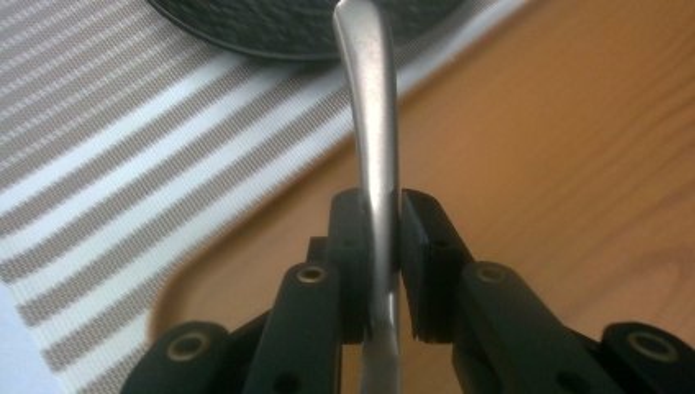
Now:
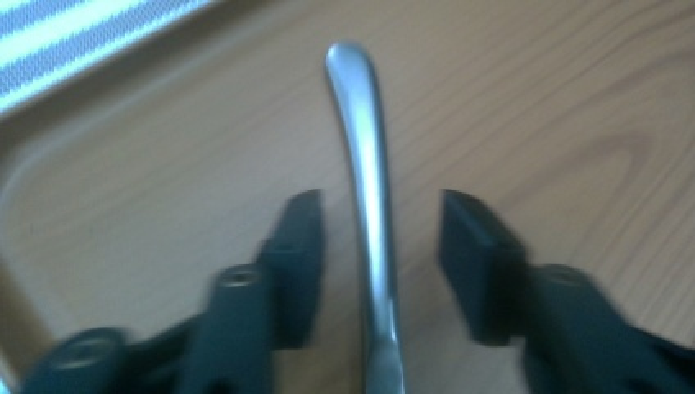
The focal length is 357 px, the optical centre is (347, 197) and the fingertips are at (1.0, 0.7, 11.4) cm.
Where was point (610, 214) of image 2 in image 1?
[659, 323]
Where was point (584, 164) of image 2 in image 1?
[635, 278]
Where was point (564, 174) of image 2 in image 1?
[617, 287]
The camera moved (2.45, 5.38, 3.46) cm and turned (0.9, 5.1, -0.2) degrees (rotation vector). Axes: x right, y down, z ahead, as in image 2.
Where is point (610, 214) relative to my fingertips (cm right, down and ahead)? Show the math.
Same point in image 1: (659, 323)
Lens distortion: small
Corrected for the turn = (659, 323) rotated by (-0.9, -5.1, 0.2) degrees = (608, 321)
Disparity in y = 321 - 214 = 107 px
Pixels from centre = 321 - 197 = 124 px
Depth = (focal length · move down - pixels from centre · move ahead) / disparity = (357 · 5.38 - 124 · 3.46) / 107 = (1920.66 - 429.04) / 107 = 1491.62 / 107 = 13.9 cm
Right of the camera = (x - centre x) · depth / focal length = (610 - 347) · 13.9 / 357 = 10.2 cm
Down from the camera = (y - centre y) · depth / focal length = (214 - 197) · 13.9 / 357 = 0.7 cm
Offset = (right, down, depth) - fingertips = (10.2, 0.7, 13.9) - (1.0, 0.7, 11.4) = (9.2, 0.0, 2.5) cm
Between the fingers? no
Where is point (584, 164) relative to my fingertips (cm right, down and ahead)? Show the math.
Same point in image 1: (635, 278)
Lens distortion: small
Corrected for the turn = (635, 278) rotated by (-0.9, -5.1, 0.2) degrees = (587, 279)
Disparity in y = 279 - 164 = 115 px
Pixels from centre = 279 - 197 = 82 px
Depth = (focal length · move down - pixels from centre · move ahead) / disparity = (357 · 5.38 - 82 · 3.46) / 115 = (1920.66 - 283.72) / 115 = 1636.94 / 115 = 14.2 cm
Right of the camera = (x - centre x) · depth / focal length = (584 - 347) · 14.2 / 357 = 9.4 cm
Down from the camera = (y - centre y) · depth / focal length = (164 - 197) · 14.2 / 357 = -1.3 cm
Offset = (right, down, depth) - fingertips = (9.4, -1.3, 14.2) - (1.0, 0.7, 11.4) = (8.4, -2.0, 2.8) cm
Between the fingers? no
